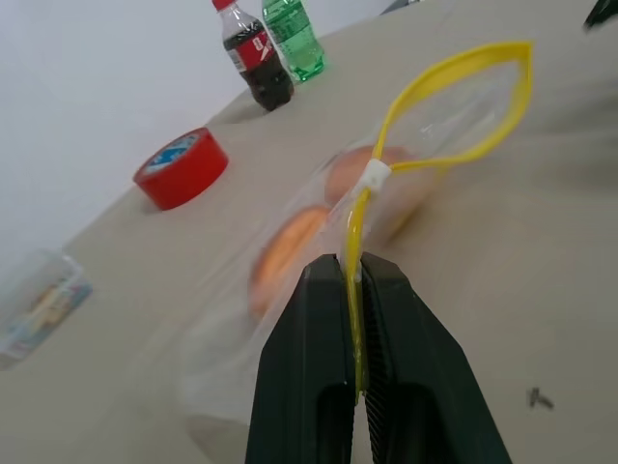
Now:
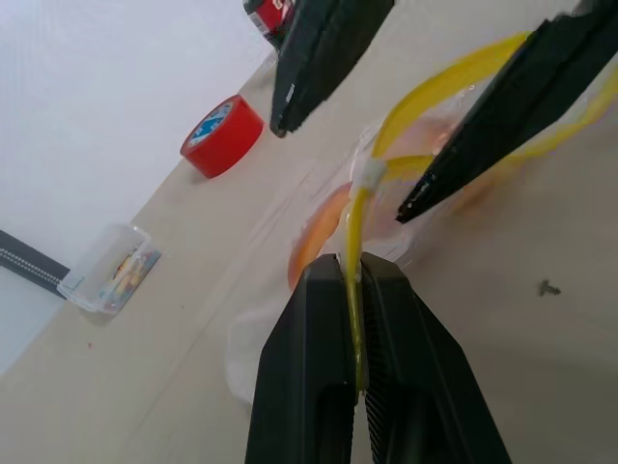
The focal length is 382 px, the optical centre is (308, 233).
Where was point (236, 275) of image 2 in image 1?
[175, 328]
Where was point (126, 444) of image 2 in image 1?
out of view
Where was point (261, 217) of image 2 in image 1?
[213, 262]
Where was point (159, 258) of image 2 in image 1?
[90, 294]
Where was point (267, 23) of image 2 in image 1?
[245, 62]
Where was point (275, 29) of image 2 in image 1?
[252, 69]
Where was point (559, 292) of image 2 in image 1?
[551, 405]
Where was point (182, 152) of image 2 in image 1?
[135, 179]
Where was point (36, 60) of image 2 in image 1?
out of view
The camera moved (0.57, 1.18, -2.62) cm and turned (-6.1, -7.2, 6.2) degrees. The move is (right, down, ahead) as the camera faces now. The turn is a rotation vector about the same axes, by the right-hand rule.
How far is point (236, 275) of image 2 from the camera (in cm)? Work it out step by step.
Match in image 1: (175, 328)
Lens distortion: small
Without the rotation = (175, 328) rotated by (6.1, 7.2, -6.2) degrees = (237, 294)
Disparity in y = 294 - 275 = 19 px
Pixels from centre = 294 - 233 = 61 px
Depth = (focal length · move down - pixels from centre · move ahead) / disparity = (382 · 1.18 - 61 · (-2.62)) / 19 = (450.76 - (-159.82)) / 19 = 610.58 / 19 = 32.1 cm
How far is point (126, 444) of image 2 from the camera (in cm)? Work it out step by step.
Match in image 1: out of view, so can't triangulate
Estimated depth ≈ 26.6 cm
